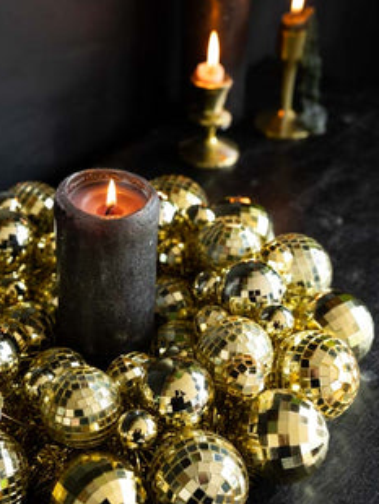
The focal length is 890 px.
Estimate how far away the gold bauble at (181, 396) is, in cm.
68.7
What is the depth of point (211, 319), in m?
0.784
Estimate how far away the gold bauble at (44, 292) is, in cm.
86.1
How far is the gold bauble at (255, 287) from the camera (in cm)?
79.2
